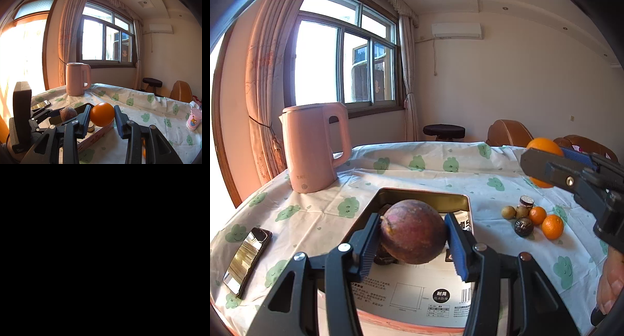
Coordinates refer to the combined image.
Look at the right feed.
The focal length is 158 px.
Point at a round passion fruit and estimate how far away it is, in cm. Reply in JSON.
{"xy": [413, 231], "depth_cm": 9.1}
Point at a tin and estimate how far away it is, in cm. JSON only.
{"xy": [424, 195], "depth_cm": 25.8}
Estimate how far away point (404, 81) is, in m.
2.02
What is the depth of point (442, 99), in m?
2.29
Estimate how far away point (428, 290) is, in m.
0.14
